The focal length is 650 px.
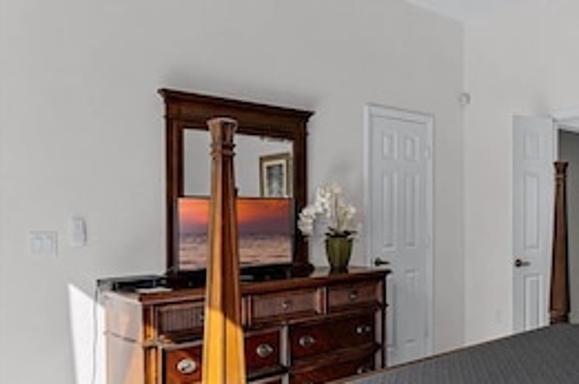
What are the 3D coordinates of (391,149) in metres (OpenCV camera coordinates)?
(0.79, -0.31, 4.85)

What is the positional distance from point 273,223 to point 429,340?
1839mm

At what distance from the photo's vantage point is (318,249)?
14.6 feet

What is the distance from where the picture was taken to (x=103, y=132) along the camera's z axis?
3611mm

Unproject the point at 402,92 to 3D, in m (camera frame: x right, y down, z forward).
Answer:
(0.89, -0.77, 4.95)

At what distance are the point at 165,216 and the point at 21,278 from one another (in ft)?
2.51

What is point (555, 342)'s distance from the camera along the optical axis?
7.81 feet

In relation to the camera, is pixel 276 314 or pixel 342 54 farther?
pixel 342 54

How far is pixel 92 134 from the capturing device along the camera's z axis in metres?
3.58

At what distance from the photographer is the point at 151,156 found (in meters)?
3.75

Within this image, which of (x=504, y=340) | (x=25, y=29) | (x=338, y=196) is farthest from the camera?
(x=338, y=196)

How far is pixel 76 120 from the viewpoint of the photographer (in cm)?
354

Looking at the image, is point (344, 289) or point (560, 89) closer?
point (344, 289)

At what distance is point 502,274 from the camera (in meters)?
4.92

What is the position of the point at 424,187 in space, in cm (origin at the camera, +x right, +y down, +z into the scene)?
(109, -3, 504)

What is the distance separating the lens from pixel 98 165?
3.59m

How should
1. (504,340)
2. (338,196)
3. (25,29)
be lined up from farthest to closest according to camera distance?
(338,196), (25,29), (504,340)

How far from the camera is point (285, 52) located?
14.2 ft

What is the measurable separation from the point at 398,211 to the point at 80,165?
2280 mm

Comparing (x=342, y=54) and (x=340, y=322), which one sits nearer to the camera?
(x=340, y=322)

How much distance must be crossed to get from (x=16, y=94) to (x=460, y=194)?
333 cm

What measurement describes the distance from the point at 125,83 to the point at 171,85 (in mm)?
268

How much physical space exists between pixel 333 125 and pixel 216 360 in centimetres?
283
